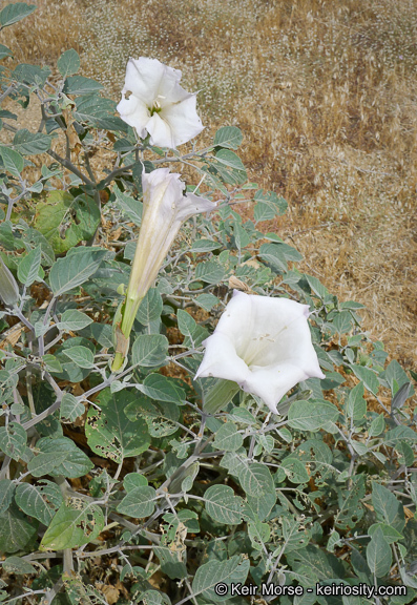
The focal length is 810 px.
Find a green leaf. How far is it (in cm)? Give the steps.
Position in the image: (116, 428)
Opposite edges: (101, 392), (127, 457)
Span in pixels = √((127 − 101)² + (457 − 392)²) = 70 px
True span ≈ 7.4 cm
Distance = focal length × true span ÷ span in pixels = 810 × 7.4 ÷ 70 = 85.6 cm
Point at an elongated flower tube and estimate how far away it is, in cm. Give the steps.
Position in the image: (153, 244)
Opposite edges: (111, 368), (179, 174)
Span in pixels = √((179 − 111)² + (368 − 174)²) = 206 px
True span ≈ 17.8 cm
Distance = focal length × true span ÷ span in pixels = 810 × 17.8 ÷ 206 = 70.0 cm
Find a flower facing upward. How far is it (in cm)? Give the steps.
Position in the image: (262, 347)
Opposite edges: (206, 339), (316, 355)
Span in pixels = √((316 − 206)² + (355 − 339)²) = 111 px
True span ≈ 10.0 cm
Distance = focal length × true span ÷ span in pixels = 810 × 10.0 ÷ 111 = 73.0 cm
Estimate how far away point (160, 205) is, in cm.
69.7
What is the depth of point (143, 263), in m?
0.706
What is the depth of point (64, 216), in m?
0.991
